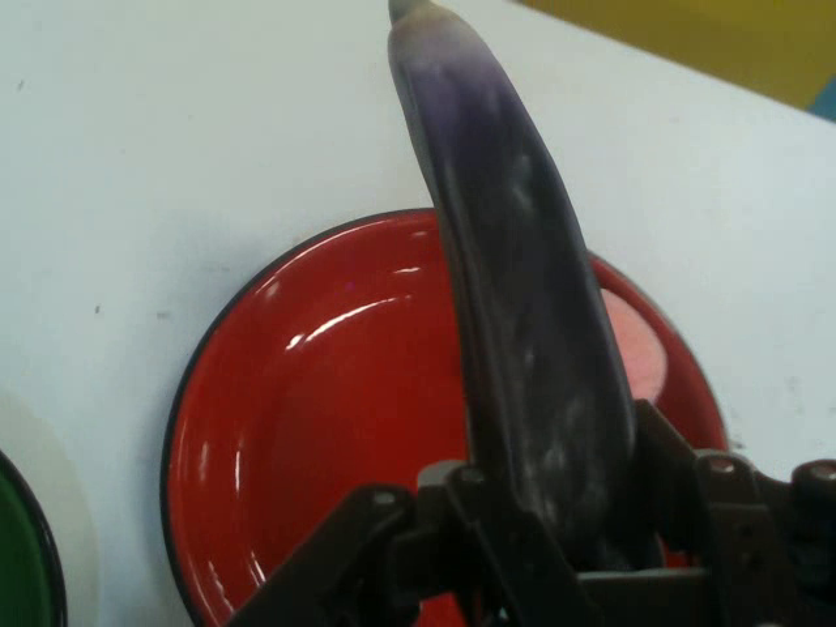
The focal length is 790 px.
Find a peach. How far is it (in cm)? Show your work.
Location: (634, 346)
Edges: (628, 303), (656, 399)
Size in pixels = sqrt((656 - 628)**2 + (399 - 303)**2) = 100 px
Physical size ~ 4.8 cm
Distance from the camera = focal length * physical size / size in pixels = 790 * 4.8 / 100 = 37.9 cm
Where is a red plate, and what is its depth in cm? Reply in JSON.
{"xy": [315, 417], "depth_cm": 36.8}
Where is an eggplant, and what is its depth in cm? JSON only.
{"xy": [523, 328], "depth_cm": 16.9}
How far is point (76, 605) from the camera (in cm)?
32.6
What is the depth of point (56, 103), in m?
0.425
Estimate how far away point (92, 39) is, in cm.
44.5
